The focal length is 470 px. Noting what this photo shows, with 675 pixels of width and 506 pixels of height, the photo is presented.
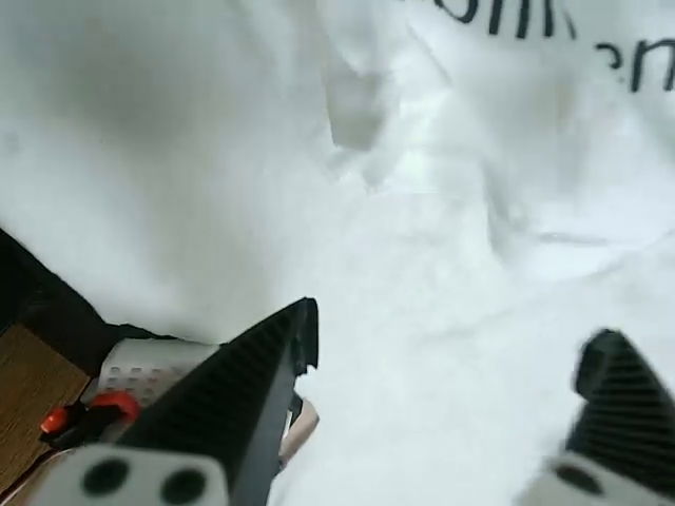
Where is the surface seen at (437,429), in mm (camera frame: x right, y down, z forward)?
(49, 94, 254)

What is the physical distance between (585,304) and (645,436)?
120mm

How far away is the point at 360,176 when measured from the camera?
0.17 meters

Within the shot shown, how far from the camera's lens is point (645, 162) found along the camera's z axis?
0.16 m

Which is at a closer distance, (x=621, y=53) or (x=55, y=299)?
(x=621, y=53)

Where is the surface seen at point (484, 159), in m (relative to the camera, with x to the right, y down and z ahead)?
(0.047, -0.032, 0.162)

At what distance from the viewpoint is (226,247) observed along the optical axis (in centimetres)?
19.7

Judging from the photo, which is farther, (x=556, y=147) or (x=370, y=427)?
(x=370, y=427)

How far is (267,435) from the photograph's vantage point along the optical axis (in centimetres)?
9.7

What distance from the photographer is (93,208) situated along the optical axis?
0.633 ft

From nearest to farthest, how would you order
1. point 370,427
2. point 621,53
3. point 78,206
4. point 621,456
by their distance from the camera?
point 621,456 → point 621,53 → point 78,206 → point 370,427

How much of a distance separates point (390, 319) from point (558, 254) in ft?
0.24

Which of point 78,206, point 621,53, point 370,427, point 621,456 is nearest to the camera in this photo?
point 621,456

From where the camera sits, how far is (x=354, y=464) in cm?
28.2

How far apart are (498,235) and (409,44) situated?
7.7 cm

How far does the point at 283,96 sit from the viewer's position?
0.514ft

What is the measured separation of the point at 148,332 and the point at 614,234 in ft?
0.68

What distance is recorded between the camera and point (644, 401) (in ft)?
0.30

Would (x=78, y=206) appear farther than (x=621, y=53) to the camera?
Yes

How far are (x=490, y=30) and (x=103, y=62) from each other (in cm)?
12.3

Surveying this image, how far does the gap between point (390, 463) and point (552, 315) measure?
0.14 meters

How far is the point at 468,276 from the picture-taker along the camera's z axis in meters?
0.19

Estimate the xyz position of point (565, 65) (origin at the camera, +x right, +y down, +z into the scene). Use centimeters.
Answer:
(6.5, -5.6, 14.2)
